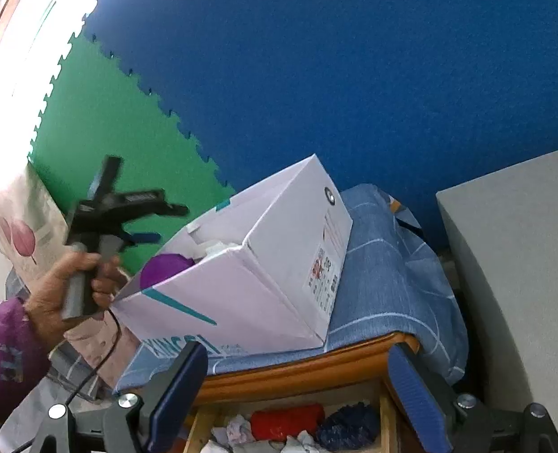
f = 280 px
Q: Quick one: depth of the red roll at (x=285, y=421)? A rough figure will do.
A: ~36 centimetres.
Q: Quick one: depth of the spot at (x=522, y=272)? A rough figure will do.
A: ~19 centimetres.
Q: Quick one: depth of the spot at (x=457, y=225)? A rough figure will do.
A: ~31 centimetres.
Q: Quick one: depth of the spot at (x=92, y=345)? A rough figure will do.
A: ~72 centimetres.
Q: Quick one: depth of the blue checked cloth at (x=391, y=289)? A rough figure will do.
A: ~24 centimetres.
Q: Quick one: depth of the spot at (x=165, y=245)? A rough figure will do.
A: ~48 centimetres.
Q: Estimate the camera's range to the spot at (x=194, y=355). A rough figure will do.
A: ~10 centimetres.
